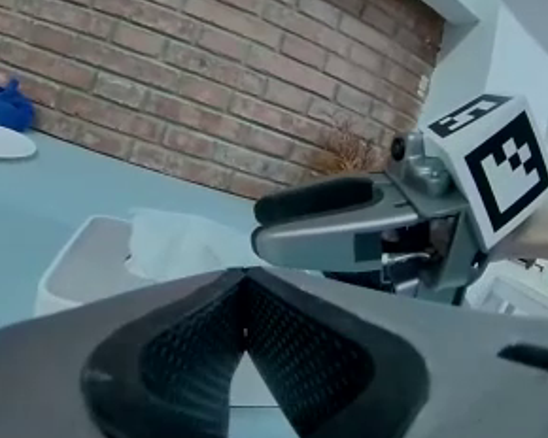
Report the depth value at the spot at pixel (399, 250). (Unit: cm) 18.8
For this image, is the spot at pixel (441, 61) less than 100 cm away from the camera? Yes.
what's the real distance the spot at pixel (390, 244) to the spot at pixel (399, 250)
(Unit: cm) 0.8
